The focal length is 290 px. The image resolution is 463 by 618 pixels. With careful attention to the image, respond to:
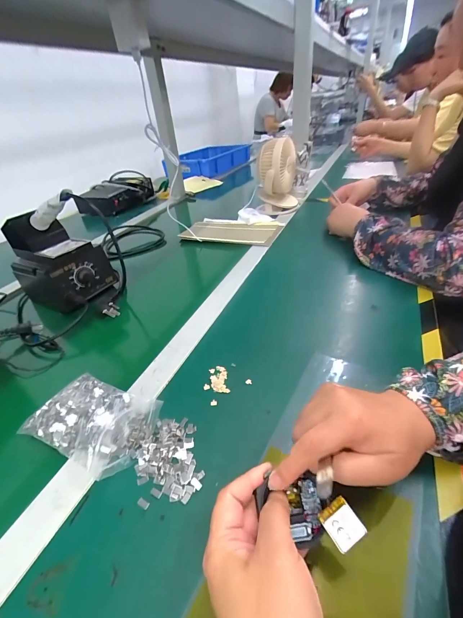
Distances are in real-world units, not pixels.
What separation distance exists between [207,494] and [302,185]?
2.891ft

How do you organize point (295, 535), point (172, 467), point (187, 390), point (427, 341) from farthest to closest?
point (427, 341) > point (187, 390) > point (172, 467) > point (295, 535)

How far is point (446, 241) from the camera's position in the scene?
0.442m

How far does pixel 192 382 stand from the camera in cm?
36.0

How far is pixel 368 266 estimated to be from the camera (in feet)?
1.783

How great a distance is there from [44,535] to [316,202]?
947 mm

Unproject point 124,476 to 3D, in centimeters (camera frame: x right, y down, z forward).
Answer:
(-10.1, 15.8, 27.1)

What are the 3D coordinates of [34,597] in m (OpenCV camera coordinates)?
(-0.143, 0.209, 0.209)

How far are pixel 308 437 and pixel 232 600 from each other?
99 millimetres

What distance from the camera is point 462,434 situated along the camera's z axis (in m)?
0.233

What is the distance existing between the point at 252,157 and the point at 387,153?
738 millimetres

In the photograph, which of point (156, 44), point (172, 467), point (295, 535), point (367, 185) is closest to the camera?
point (295, 535)

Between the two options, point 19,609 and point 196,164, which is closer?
point 19,609

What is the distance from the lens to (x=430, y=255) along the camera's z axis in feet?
1.495

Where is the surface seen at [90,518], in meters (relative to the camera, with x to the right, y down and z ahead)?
(-0.120, 0.179, 0.246)

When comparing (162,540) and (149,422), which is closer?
(162,540)

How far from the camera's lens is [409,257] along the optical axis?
1.584ft

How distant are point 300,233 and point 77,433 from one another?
0.613m

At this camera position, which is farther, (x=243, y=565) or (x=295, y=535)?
(x=295, y=535)

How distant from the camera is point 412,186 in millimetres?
769

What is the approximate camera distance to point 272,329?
1.769 feet

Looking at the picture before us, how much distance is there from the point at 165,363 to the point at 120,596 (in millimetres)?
225

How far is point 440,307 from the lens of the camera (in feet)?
1.974
